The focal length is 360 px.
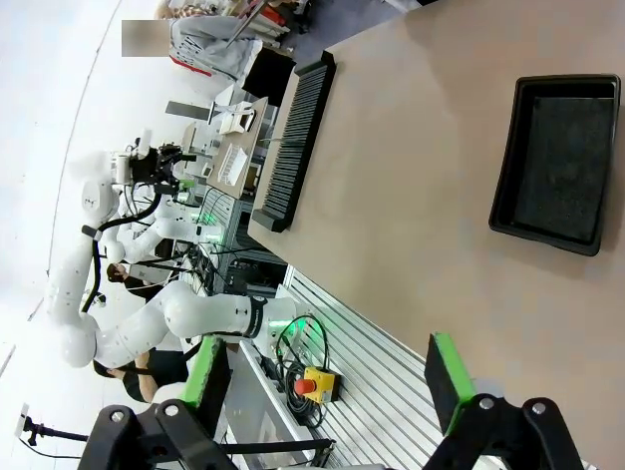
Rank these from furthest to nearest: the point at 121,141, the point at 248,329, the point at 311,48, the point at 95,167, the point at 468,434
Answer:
the point at 121,141, the point at 311,48, the point at 248,329, the point at 95,167, the point at 468,434

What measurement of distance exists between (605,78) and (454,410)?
36.4 centimetres

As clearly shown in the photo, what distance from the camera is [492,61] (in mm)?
425

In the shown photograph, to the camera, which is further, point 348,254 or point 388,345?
point 388,345

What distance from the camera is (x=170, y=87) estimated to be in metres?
4.44

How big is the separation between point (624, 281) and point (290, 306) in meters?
0.92

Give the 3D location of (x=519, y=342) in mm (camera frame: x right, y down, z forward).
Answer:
(226, 117, 333)

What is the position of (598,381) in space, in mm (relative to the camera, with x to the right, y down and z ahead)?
(271, 138, 240)

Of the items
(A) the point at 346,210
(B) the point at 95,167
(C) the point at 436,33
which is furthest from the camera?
(B) the point at 95,167

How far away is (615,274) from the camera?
0.25 metres

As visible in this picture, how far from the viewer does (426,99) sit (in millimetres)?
543

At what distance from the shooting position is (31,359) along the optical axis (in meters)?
2.99

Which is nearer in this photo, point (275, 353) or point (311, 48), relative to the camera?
point (275, 353)

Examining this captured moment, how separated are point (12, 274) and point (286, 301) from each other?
5.23m

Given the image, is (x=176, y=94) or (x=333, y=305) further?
(x=176, y=94)

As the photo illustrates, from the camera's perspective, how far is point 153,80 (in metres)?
4.27

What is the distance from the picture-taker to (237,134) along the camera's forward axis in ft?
7.19

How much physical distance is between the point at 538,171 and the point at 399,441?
0.57 metres

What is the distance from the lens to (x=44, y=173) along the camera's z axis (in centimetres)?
388.7

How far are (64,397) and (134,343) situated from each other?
3111 mm

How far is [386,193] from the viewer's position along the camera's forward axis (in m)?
0.59

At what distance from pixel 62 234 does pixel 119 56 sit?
2.59 metres

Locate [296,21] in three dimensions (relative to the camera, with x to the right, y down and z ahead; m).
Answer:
(-0.187, -2.451, 3.613)
